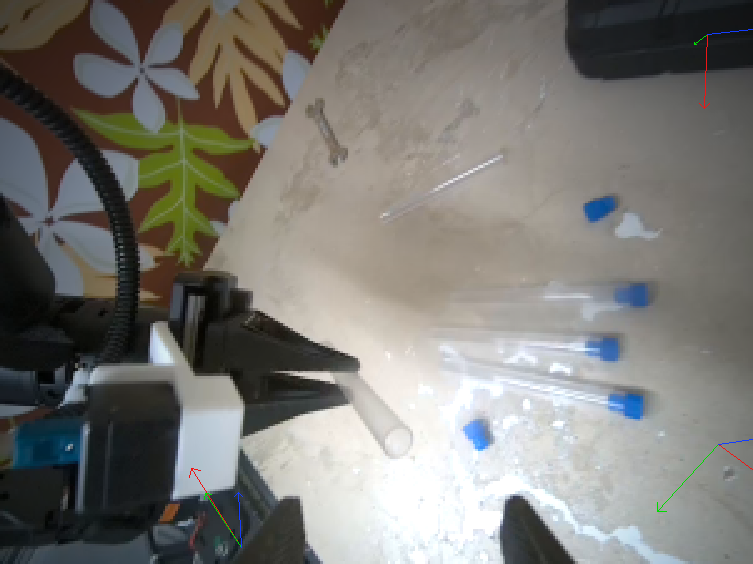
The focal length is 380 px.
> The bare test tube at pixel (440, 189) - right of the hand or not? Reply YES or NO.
YES
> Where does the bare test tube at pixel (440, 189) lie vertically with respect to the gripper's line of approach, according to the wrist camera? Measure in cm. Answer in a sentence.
The up/down offset of the bare test tube at pixel (440, 189) from the tool axis, in the gripper's own frame, is 0.6 cm up.
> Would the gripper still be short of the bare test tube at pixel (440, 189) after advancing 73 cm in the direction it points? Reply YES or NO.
NO
